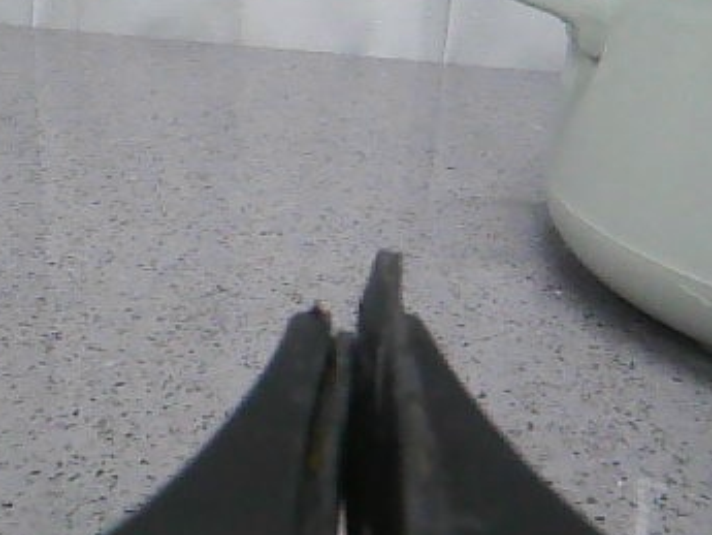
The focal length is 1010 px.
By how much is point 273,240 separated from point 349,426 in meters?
0.318

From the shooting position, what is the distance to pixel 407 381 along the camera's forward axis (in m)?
0.104

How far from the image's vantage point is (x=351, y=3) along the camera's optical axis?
0.758 meters

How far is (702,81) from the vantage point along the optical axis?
1.042ft

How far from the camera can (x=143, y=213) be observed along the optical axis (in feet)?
1.462

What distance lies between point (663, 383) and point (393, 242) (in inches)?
5.38

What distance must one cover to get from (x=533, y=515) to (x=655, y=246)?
0.278m

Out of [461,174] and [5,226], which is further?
[461,174]

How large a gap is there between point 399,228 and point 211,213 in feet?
0.276

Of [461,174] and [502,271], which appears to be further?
[461,174]

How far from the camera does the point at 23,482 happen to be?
27.3 centimetres

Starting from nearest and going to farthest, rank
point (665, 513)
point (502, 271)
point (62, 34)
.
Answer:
point (665, 513)
point (502, 271)
point (62, 34)

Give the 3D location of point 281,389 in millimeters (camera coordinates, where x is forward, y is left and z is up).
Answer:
(103, 7, -12)

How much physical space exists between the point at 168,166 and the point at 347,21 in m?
0.304

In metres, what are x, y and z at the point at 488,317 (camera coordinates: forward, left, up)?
(0.379, -0.049, -0.018)

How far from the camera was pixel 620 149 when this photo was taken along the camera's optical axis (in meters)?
0.350

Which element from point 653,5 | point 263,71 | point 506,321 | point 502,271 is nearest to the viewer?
point 653,5

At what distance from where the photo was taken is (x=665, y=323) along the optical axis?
14.16 inches

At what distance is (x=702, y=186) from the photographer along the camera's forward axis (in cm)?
32.4

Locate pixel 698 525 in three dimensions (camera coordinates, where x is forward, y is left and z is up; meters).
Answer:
(0.278, -0.091, -0.067)

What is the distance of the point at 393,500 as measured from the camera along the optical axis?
8.9 cm

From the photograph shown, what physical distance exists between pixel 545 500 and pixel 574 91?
0.322m

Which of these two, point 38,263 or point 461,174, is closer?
point 38,263
